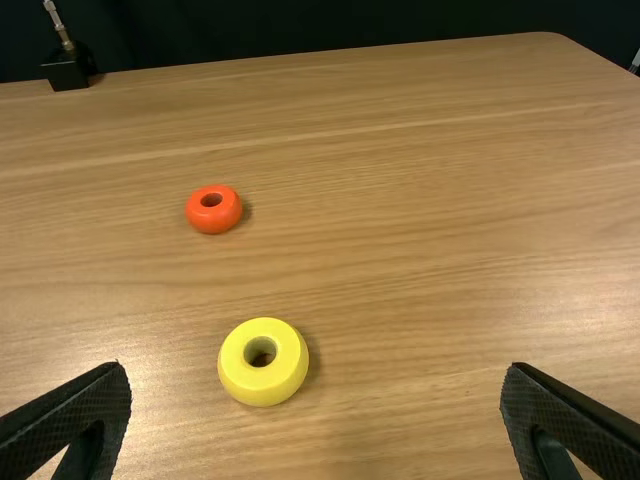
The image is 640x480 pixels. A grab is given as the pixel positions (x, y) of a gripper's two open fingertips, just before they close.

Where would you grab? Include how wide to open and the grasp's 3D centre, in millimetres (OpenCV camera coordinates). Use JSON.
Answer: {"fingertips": [[204, 389], [324, 349]], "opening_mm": 69, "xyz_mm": [-26, 71, 216]}

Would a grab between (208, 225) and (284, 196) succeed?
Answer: No

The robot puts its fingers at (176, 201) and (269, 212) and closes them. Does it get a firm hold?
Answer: Yes

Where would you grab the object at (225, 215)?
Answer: [[174, 226], [255, 205]]

